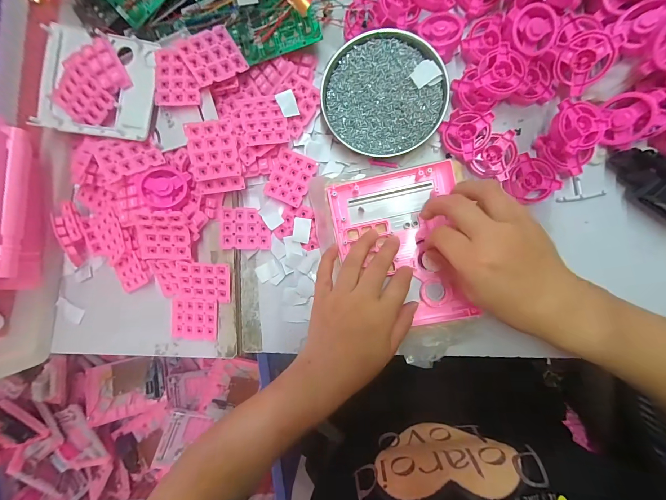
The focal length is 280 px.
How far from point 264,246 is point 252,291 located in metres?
0.06

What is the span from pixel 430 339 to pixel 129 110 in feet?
1.38

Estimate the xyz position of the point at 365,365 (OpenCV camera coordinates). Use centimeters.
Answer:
(2.9, 10.3, 25.2)

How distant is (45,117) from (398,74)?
1.319 ft

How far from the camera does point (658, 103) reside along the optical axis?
10.60 inches

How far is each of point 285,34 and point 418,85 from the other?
6.16 inches

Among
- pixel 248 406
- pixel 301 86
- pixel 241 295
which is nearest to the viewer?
pixel 248 406

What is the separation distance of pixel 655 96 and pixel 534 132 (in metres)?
0.09

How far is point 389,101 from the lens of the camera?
32.3cm

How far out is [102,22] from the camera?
31.2 centimetres

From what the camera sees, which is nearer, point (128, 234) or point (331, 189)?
point (331, 189)

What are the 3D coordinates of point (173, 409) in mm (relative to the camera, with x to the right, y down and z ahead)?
(-405, 404, 714)

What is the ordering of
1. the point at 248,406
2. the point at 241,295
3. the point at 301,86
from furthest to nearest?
the point at 241,295
the point at 301,86
the point at 248,406

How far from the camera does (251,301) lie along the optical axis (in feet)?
1.18

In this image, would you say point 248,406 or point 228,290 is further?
point 228,290

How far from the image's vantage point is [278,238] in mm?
344

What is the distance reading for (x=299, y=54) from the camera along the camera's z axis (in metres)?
0.33

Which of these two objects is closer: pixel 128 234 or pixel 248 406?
pixel 248 406

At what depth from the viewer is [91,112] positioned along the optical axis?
31.4cm

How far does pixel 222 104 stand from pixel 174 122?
57mm

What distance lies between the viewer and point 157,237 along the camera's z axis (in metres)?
0.31

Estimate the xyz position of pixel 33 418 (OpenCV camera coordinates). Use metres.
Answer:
(-0.713, 0.400, 0.670)

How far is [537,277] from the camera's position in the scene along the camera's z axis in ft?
0.67
